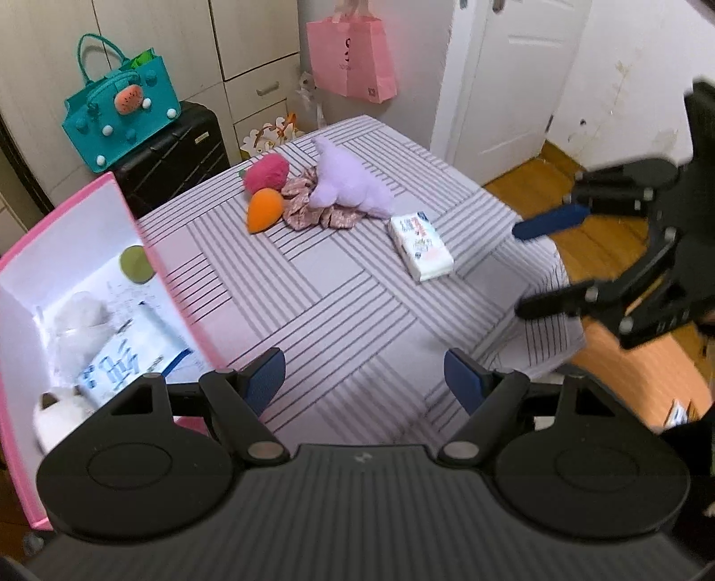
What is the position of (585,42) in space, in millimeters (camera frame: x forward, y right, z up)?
(973, 1029, 1071)

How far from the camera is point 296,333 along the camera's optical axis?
0.994 feet

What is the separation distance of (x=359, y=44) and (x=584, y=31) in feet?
3.69

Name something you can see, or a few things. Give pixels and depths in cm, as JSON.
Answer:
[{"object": "green ball", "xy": [134, 265], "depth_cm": 30.6}, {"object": "pink pom-pom ball", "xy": [267, 173], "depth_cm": 35.9}, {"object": "orange plush ball", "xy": [266, 216], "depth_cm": 35.6}, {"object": "tissue packet", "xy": [420, 247], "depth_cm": 34.0}, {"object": "blue-printed white packet", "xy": [130, 358], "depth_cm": 25.5}, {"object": "striped tablecloth", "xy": [358, 286], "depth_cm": 33.5}]

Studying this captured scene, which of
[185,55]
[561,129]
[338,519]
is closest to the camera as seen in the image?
[338,519]

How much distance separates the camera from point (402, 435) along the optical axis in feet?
0.83

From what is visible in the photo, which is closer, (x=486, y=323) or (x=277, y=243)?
(x=486, y=323)

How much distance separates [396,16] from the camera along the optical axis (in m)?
0.71

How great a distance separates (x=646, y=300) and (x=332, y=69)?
42.86 inches

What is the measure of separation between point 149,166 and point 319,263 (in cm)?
68.9

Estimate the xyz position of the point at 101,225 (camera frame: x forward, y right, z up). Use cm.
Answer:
(29.7, -30.1, 5.9)

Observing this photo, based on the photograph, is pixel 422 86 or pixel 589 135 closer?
pixel 422 86

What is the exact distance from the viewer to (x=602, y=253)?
1222 mm

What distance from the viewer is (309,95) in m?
1.15

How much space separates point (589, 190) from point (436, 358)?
19.3 centimetres

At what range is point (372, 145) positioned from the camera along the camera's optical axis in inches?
18.77

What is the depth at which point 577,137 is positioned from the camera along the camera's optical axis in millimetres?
1347

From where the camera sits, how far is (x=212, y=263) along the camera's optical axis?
1.129 ft
